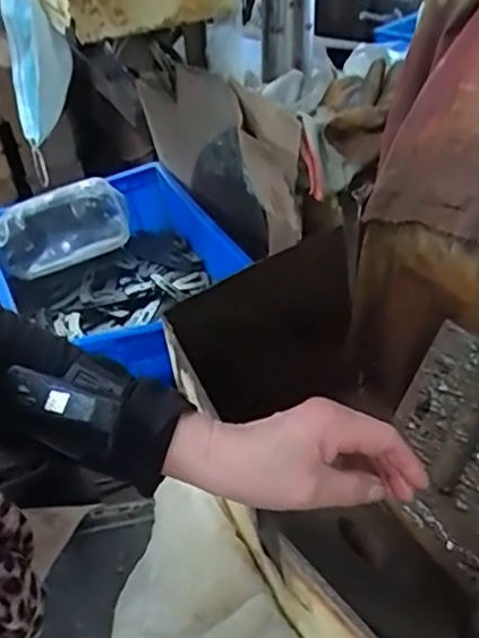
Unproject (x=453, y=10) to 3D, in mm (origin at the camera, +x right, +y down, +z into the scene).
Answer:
(188, -270, 566)

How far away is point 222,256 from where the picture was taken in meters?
0.881

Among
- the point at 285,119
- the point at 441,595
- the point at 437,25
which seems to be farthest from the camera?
the point at 285,119

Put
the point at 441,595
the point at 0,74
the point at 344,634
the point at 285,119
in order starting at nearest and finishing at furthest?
1. the point at 344,634
2. the point at 441,595
3. the point at 285,119
4. the point at 0,74

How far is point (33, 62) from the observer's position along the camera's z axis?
0.727m

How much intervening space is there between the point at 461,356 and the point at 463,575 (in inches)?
7.20

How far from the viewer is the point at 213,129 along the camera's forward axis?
0.858 m

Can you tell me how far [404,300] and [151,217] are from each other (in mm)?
540

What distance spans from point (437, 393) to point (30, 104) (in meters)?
0.557

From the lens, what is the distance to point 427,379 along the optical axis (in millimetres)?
570

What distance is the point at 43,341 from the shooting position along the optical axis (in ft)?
1.344

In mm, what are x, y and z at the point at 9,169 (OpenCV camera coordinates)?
(-782, -509, 2257)

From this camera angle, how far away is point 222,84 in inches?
30.94

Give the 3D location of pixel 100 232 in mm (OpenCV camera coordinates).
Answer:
(-209, -129, 987)

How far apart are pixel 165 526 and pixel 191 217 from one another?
46.3 cm

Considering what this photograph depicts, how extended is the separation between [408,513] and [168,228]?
622 millimetres

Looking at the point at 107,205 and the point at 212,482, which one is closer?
the point at 212,482

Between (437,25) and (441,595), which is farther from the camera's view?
(437,25)

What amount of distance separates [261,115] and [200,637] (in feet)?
1.720

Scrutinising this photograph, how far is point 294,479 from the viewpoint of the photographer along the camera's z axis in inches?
15.00

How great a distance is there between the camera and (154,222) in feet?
3.462

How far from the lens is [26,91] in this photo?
2.504 ft

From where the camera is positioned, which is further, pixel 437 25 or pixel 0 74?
pixel 0 74
